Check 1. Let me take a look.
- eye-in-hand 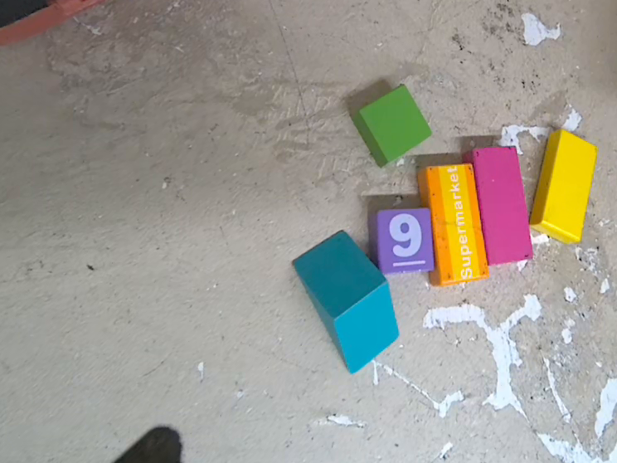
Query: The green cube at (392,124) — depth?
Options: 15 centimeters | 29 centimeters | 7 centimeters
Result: 29 centimeters
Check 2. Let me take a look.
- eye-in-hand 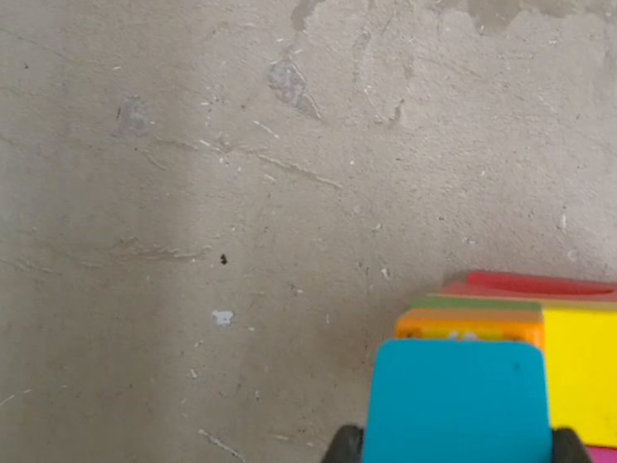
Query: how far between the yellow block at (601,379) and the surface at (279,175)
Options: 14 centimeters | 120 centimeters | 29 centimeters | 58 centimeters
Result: 14 centimeters
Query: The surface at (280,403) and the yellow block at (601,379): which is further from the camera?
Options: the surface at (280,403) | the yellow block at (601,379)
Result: the surface at (280,403)
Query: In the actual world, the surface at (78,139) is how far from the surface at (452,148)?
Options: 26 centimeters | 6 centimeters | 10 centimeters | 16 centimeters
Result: 16 centimeters
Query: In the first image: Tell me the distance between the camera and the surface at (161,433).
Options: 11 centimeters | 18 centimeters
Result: 11 centimeters
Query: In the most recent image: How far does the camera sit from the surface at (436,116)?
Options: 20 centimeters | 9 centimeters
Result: 20 centimeters
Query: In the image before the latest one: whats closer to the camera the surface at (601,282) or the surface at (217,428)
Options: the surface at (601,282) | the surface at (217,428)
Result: the surface at (217,428)
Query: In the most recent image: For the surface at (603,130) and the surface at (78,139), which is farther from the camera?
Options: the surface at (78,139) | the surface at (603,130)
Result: the surface at (78,139)
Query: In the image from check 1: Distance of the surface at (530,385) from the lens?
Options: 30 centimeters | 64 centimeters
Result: 30 centimeters
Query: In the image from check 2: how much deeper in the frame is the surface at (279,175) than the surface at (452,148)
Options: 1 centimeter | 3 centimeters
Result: 3 centimeters
